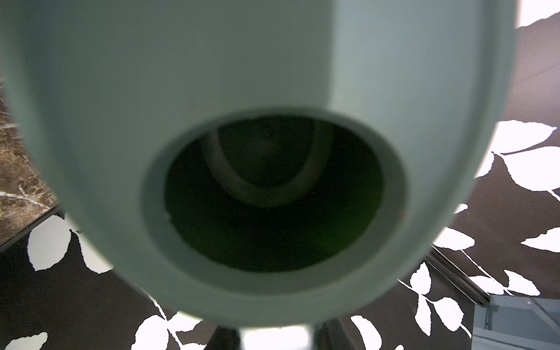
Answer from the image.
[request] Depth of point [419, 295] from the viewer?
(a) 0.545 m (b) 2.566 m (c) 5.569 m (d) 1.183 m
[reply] (a)
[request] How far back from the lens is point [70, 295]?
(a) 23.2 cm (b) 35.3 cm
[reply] (b)
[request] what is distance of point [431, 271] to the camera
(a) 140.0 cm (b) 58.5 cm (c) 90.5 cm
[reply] (b)
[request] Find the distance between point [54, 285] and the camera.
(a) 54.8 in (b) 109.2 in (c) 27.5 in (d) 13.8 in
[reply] (d)
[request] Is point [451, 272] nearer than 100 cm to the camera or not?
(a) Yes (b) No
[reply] (a)
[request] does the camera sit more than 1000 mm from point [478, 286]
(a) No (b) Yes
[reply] (a)
